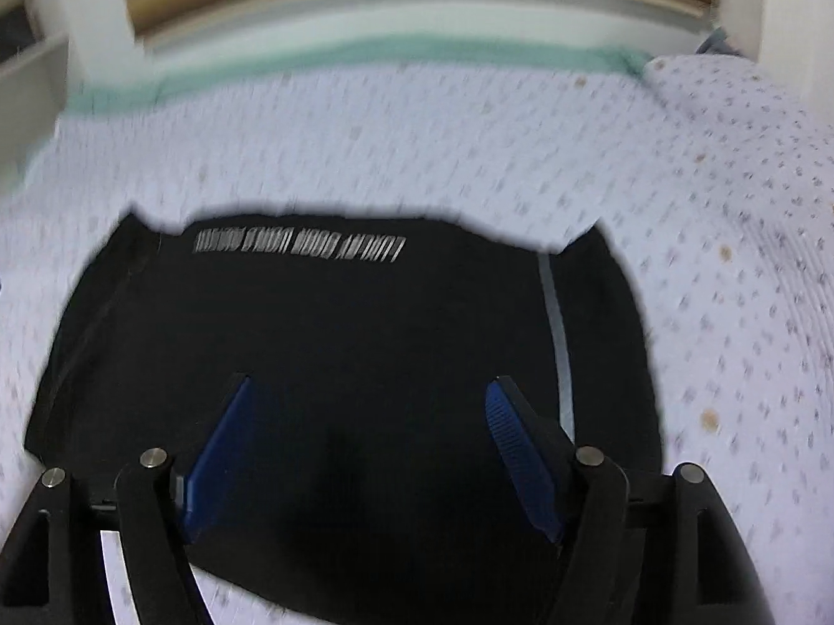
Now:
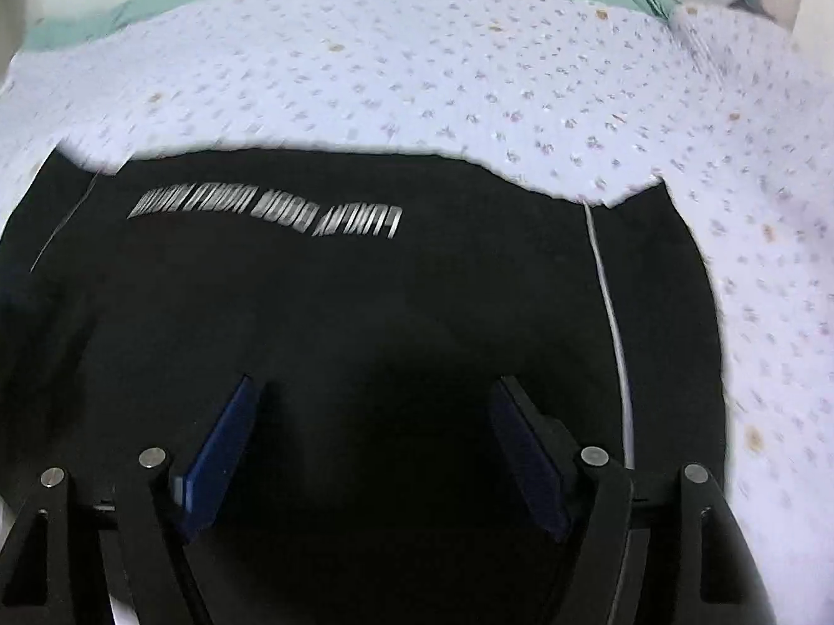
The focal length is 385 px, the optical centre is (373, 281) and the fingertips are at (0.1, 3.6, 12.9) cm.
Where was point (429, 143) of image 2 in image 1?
[429, 211]
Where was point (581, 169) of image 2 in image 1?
[554, 224]
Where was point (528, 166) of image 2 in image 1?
[508, 224]
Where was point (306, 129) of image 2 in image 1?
[335, 204]
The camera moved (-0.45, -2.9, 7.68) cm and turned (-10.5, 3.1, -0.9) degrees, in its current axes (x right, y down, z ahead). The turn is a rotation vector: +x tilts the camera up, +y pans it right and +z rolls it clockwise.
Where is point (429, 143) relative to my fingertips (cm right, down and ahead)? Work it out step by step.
Same point in image 1: (429, 211)
Lens distortion: too large to triangulate
Depth ≈ 29.0 cm
Right of the camera ≈ 4.5 cm
Down from the camera ≈ -11.0 cm
From the fingertips = (right, down, depth) − fingertips = (4.5, -11.0, 29.0) − (0.1, 3.6, 12.9) = (4.4, -14.6, 16.1) cm
Between the fingers? no
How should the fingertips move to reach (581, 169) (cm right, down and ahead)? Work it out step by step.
Same point in image 1: (554, 224)
Lens distortion: too large to triangulate
Depth ≈ 26.2 cm
Right of the camera ≈ 16.3 cm
Down from the camera ≈ -8.9 cm
From the fingertips = (right, down, depth) − fingertips = (16.3, -8.9, 26.2) − (0.1, 3.6, 12.9) = (16.2, -12.5, 13.3) cm
Between the fingers? no
